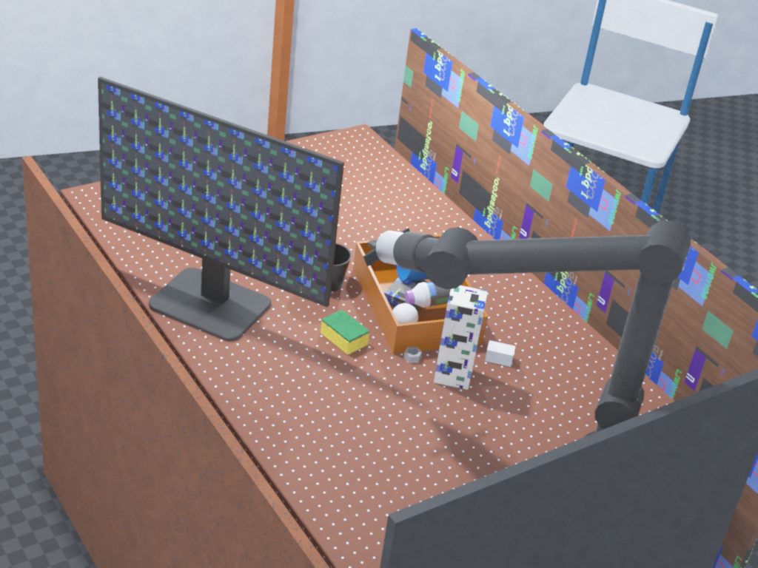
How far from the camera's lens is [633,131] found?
14.611ft

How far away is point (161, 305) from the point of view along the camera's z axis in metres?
2.665

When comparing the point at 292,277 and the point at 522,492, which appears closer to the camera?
the point at 522,492

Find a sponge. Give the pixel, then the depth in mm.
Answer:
(345,331), 2613 mm

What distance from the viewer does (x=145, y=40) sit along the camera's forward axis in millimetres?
4639

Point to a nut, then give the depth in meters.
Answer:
[412,354], 2.638 meters

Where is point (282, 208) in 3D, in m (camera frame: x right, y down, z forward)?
(-0.187, -0.146, 2.468)

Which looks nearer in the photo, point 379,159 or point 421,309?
point 421,309

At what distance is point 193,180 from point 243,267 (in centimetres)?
20.6

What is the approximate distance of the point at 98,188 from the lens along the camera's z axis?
3.009 m

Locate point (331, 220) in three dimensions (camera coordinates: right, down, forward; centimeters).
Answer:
(-9.1, -12.2, 242.7)

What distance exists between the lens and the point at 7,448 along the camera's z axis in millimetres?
3546

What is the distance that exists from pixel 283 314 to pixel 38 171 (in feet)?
2.173

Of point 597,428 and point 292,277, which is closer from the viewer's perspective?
point 597,428

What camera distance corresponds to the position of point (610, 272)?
112.62 inches

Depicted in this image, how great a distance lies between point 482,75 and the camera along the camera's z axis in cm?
524.7

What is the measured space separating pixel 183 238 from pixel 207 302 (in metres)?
0.152

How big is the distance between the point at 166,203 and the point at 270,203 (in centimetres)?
25.5

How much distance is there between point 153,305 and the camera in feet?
8.735
